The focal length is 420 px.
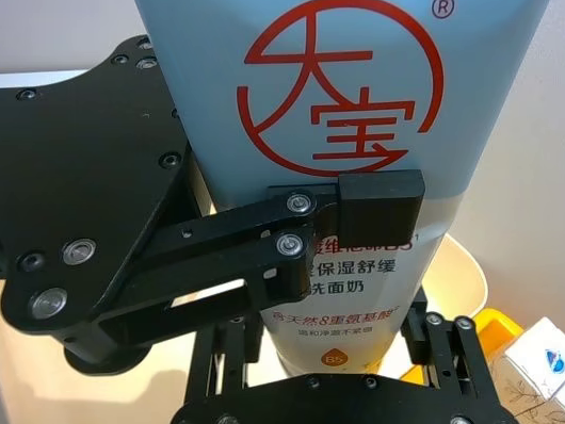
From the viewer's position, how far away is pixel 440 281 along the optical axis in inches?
15.53

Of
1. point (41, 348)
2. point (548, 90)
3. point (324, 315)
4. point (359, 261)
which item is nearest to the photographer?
point (359, 261)

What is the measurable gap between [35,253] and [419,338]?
119mm

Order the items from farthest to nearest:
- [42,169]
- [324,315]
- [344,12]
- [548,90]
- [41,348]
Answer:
[41,348], [548,90], [324,315], [42,169], [344,12]

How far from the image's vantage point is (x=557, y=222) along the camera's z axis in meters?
0.305

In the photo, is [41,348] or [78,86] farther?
[41,348]

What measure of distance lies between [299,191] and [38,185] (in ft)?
0.156

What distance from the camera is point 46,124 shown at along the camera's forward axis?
89mm

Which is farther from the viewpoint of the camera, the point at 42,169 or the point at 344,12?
the point at 42,169

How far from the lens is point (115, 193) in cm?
7.7

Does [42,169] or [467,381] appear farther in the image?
[467,381]

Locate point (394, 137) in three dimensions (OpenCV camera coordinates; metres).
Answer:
(0.021, -0.014, 0.075)

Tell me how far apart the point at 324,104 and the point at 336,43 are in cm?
1.1

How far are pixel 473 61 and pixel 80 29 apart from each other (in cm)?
50.9

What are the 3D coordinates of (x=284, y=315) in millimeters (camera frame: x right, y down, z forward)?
(1, 31, 127)

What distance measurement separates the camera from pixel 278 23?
0.061 meters

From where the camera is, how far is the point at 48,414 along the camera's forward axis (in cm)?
28.8

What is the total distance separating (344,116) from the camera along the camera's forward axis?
0.072 meters

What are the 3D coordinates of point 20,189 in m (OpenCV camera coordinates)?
(-0.047, -0.004, 0.077)

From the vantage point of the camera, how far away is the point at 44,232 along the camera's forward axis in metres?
0.072

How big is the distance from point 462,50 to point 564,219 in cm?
30.2

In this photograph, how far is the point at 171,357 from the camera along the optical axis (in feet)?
1.081

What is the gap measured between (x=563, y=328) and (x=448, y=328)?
9.78 inches
